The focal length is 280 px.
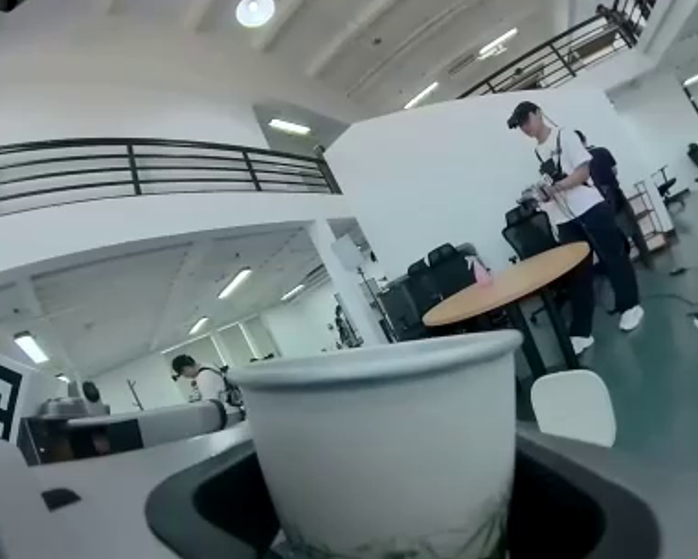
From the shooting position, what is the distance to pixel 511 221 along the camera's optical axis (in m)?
2.60

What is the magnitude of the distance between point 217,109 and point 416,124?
301.0 centimetres

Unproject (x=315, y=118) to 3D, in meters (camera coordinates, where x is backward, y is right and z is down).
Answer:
(-5.796, -0.822, -3.553)

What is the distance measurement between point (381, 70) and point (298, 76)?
7.054ft

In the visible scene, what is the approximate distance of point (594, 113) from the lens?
86.85 inches

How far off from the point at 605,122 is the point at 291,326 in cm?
830.0

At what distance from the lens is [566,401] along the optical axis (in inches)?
19.34

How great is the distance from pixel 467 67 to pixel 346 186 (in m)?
5.76

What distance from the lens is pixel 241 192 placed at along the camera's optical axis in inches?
128.06

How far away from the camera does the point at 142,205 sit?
2.36m

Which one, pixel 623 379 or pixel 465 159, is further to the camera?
pixel 465 159

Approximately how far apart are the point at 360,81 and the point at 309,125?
1.85 meters

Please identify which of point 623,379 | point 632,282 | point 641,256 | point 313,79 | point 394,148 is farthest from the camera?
point 313,79

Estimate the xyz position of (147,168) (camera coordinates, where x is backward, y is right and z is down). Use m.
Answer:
(-2.652, -2.185, -1.196)

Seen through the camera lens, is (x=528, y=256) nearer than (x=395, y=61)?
Yes

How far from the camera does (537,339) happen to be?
2.02m

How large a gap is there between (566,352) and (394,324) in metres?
2.37

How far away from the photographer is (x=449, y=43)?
219.79 inches

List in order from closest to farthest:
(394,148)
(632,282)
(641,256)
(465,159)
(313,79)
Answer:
(632,282), (641,256), (465,159), (394,148), (313,79)

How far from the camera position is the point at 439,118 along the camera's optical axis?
11.058 feet

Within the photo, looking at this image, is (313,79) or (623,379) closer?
(623,379)

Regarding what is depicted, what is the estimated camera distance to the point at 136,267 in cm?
319.9

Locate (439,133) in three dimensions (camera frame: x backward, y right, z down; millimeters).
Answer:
(-3395, 1170, -1990)
